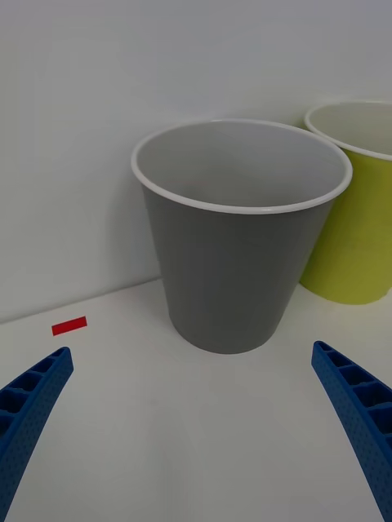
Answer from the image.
Would you mind estimating how wide the gray bin at [237, 254] is, in mm?
184 millimeters
I'd like to know the distance between the light green bin at [359, 237] and the gray bin at [237, 254]. (Unit: mm)
193 millimeters
Please tell me whether the gray bin at [237, 254] or the light green bin at [359, 237] is farther from the camera.
the light green bin
length the gray bin at [237, 254] please
(Unit: mm)
260 millimeters
